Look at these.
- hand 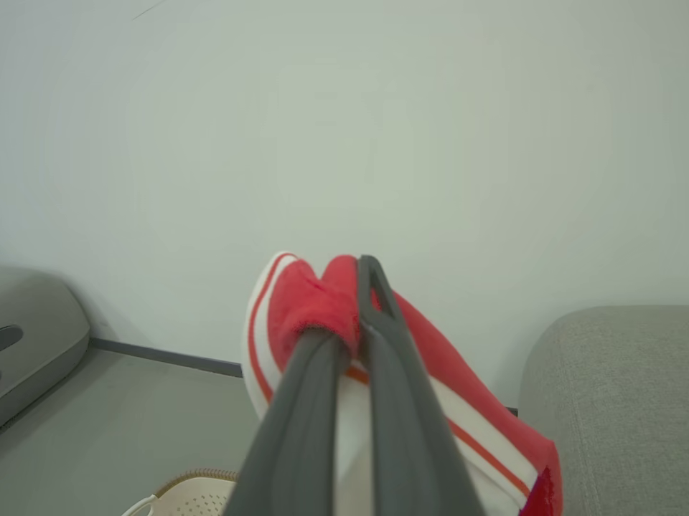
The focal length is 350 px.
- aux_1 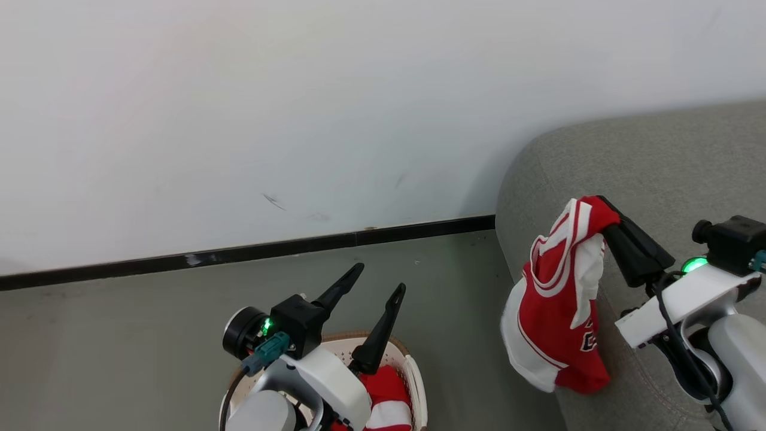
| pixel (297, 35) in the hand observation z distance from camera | 50.6 centimeters |
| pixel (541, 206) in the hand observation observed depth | 47.6 centimeters |
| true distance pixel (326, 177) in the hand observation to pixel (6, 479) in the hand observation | 100.1 centimeters |
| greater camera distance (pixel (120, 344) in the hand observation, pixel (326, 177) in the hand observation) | pixel (120, 344) in the hand observation |
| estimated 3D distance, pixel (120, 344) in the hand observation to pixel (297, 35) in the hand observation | 106.2 centimeters |
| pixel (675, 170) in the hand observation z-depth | 39.7 centimeters |
